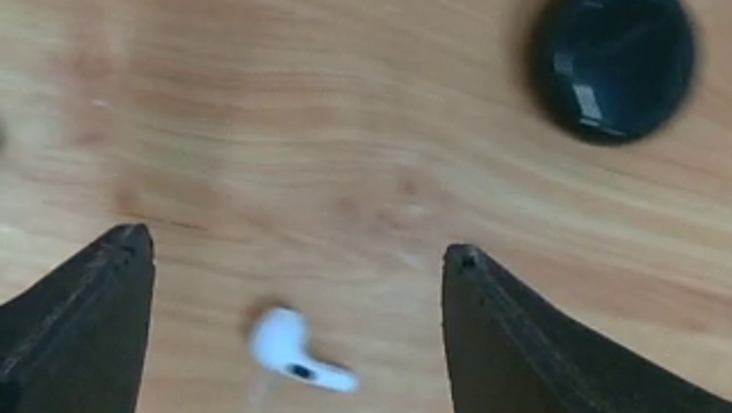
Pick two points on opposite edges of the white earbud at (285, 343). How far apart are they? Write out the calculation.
Actual size ≈ 2.7 cm
Opposite edges: (261, 319), (330, 388)
Apparent size = √((330 - 261)² + (388 - 319)²) = 98 px
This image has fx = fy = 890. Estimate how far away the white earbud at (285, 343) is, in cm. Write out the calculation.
Depth = focal length × actual size / apparent size = 890 × 2.7 / 98 = 24.5 cm
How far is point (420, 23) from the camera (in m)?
0.249
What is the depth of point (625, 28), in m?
0.239
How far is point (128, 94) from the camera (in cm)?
23.7
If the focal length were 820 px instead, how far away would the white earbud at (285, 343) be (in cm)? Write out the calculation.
Depth = focal length × actual size / apparent size = 820 × 2.7 / 98 = 22.6 cm
